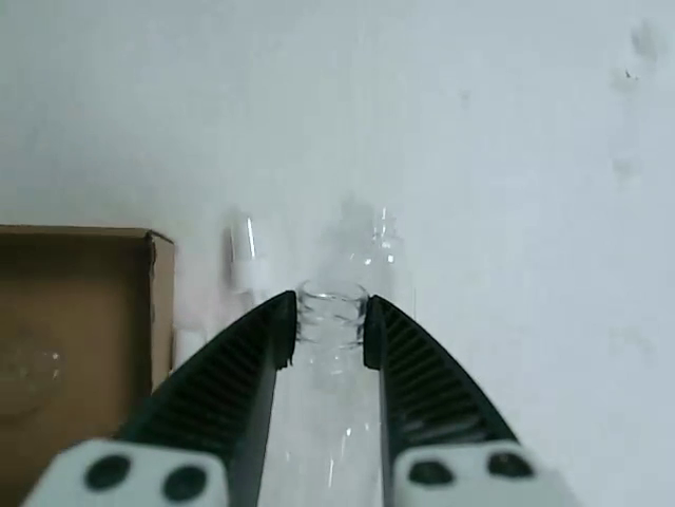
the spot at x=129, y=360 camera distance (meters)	0.290
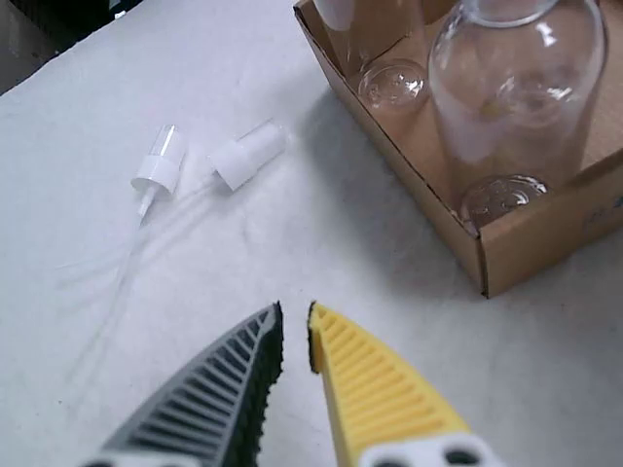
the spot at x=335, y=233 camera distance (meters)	0.215
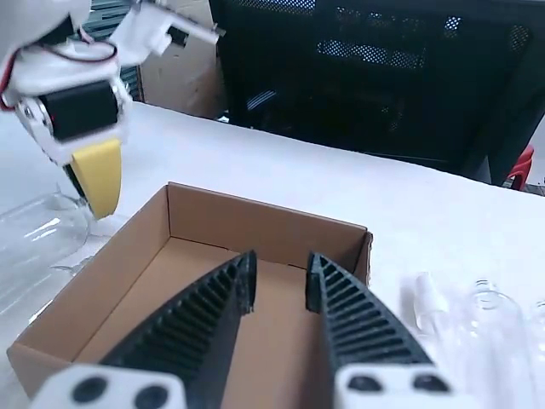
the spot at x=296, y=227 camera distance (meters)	0.308
